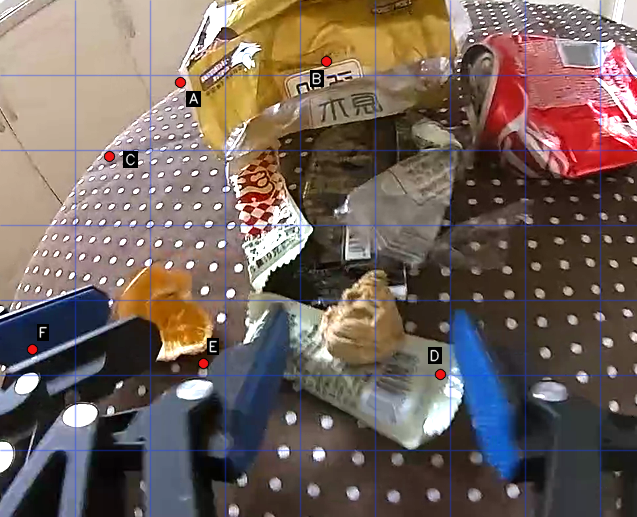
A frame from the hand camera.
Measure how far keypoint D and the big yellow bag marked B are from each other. ~13.8cm
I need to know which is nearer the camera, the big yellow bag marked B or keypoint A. the big yellow bag marked B
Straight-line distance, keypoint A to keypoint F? ~129.1cm
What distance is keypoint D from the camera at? ~12.1cm
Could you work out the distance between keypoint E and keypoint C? ~17.9cm
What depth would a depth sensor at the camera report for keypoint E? ~14.4cm
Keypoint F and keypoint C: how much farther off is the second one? ~12.8cm
